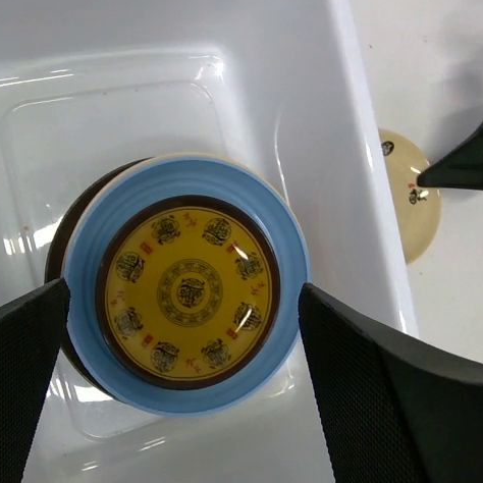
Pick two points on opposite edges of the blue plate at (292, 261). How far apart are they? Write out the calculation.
True size ≈ 19.6 cm
Edge pixels: (184, 157), (184, 414)
Apparent size = 414 − 157 = 257 px
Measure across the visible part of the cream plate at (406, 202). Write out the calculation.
True size ≈ 12.9 cm
Edge pixels: (404, 138), (427, 248)
Apparent size = √((427 − 404)² + (248 − 138)²) = 112 px
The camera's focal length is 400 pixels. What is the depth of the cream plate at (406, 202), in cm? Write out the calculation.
Distance from the camera = focal length × true size ÷ apparent size = 400 × 12.9 ÷ 112 = 46.1 cm
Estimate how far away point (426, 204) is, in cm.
46.3
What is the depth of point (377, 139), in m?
0.28
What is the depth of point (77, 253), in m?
0.28
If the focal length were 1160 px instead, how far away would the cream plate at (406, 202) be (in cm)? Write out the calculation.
Distance from the camera = focal length × true size ÷ apparent size = 1160 × 12.9 ÷ 112 = 133.6 cm
